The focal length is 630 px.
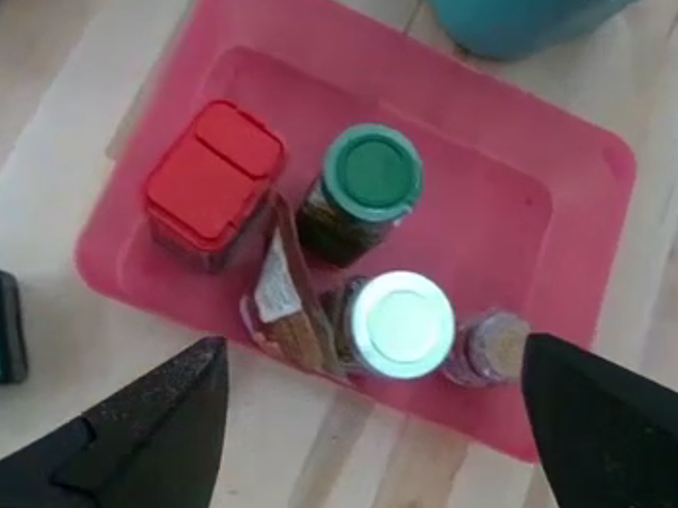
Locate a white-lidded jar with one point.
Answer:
[402, 323]

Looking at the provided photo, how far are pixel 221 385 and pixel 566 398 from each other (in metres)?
0.052

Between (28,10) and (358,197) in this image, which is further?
(28,10)

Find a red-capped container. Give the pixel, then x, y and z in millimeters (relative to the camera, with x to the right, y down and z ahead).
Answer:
[213, 182], at (-56, -32, 279)

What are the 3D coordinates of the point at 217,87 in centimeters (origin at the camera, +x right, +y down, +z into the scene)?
(-7.3, -10.0, 37.3)

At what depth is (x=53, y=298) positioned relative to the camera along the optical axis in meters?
0.332

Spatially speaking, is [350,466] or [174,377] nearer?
[174,377]

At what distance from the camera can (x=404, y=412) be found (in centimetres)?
36.2

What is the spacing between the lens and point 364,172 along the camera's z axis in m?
0.268

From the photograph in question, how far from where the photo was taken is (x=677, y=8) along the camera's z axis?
46.5 centimetres

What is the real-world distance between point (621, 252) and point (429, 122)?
0.154 m

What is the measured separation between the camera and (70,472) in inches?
2.40

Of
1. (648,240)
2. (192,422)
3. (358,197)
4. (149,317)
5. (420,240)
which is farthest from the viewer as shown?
(648,240)

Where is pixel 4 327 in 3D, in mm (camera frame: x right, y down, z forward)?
(-163, 36, 300)

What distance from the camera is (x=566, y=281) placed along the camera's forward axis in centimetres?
37.4

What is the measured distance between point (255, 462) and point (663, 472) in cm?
29.6

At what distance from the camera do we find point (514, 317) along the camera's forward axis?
33.1cm

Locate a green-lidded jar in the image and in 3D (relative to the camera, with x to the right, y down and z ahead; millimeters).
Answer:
(371, 172), at (14, -35, 269)

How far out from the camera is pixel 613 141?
0.353 metres

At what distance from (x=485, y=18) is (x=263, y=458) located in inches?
11.16
